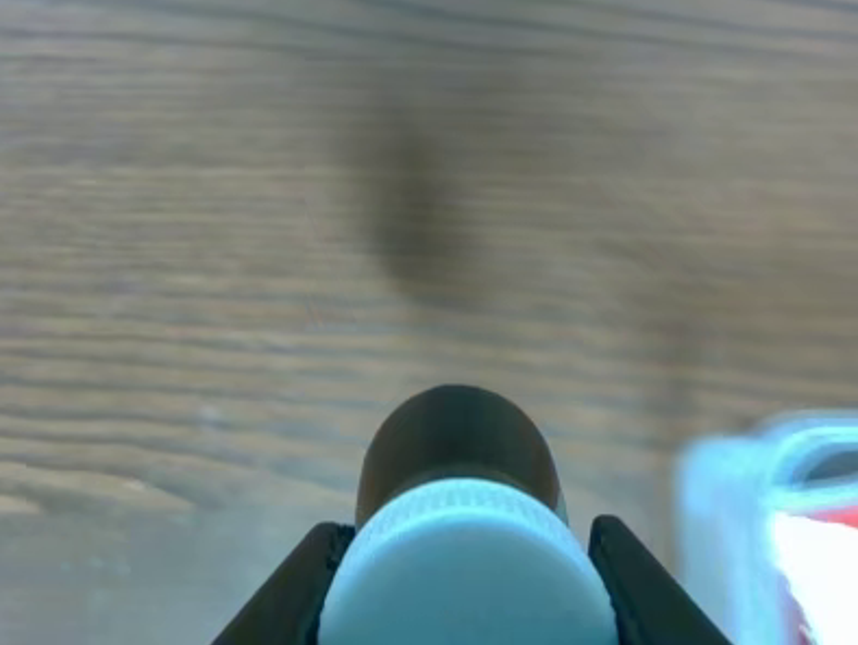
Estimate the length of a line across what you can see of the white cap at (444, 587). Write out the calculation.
Actual size ~ 2.5 cm
Opposite edges: (332, 587), (604, 587)
Size in pixels = 604 - 332 = 272 px
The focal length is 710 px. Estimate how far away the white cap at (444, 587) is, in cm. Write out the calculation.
Distance from the camera = focal length * actual size / size in pixels = 710 * 2.5 / 272 = 6.5 cm
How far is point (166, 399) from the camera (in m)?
0.28
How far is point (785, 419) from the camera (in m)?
0.29
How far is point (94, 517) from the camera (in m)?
0.28
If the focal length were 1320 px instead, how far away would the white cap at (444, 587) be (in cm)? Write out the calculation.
Distance from the camera = focal length * actual size / size in pixels = 1320 * 2.5 / 272 = 12.1 cm
